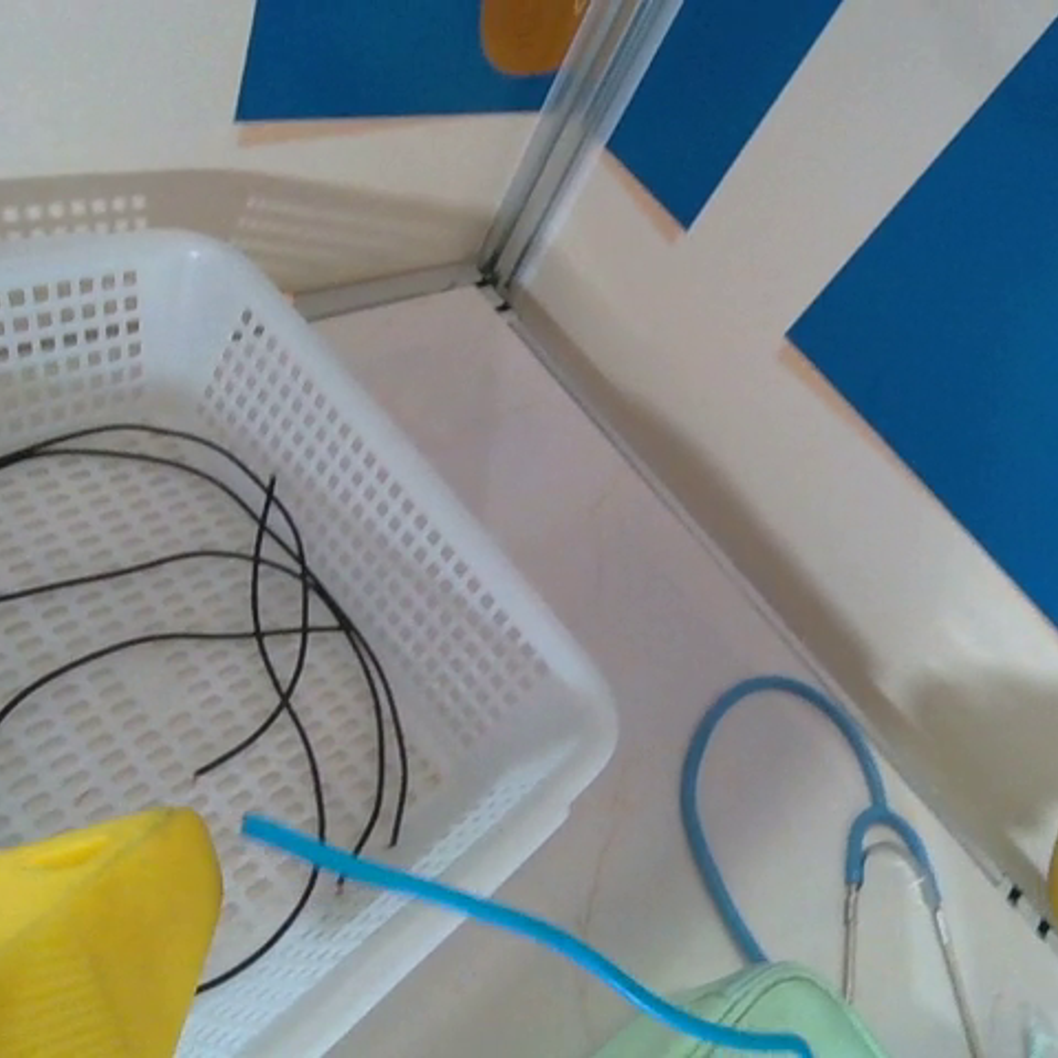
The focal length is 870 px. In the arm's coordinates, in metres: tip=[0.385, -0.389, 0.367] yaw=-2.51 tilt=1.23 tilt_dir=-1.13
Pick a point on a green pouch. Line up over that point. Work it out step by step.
Green pouch: pixel (776, 997)
Going straight down, the gripper lands: below the image
Error right in the image: about 0.213 m
Error up in the image: about 0.062 m
Image right, in the arm's axes = (cos(yaw), sin(yaw)) = (cos(-2.51), sin(-2.51)) = (-0.807, -0.590)
Image up, in the arm's axes = (-sin(yaw), cos(yaw)) = (0.590, -0.807)
Move = error right * image right + error up * image up = 0.213 * (-0.807, -0.590) + 0.062 * (0.590, -0.807) = (-0.135, -0.176) m
New position = tip + move = (0.385, -0.389) + (-0.135, -0.176) = (0.250, -0.565) m
Length of the move = sqrt((-0.135)^2 + (-0.176)^2) = 0.222 m
Already lined up (within 0.02 m)? 0.222 >= 0.02, so no
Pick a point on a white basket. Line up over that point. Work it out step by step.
White basket: pixel (51, 336)
Going straight down, the gripper lands: below the image
Error right in the image: about -0.175 m
Error up in the image: about 0.310 m
Image right, in the arm's axes = (cos(yaw), sin(yaw)) = (cos(-2.51), sin(-2.51)) = (-0.807, -0.590)
Image up, in the arm's axes = (-sin(yaw), cos(yaw)) = (0.590, -0.807)
Move = error right * image right + error up * image up = -0.175 * (-0.807, -0.590) + 0.310 * (0.590, -0.807) = (0.324, -0.147) m
New position = tip + move = (0.385, -0.389) + (0.324, -0.147) = (0.709, -0.536) m
Length of the move = sqrt(0.324^2 + (-0.147)^2) = 0.356 m
Already lined up (within 0.02 m)? 0.356 >= 0.02, so no
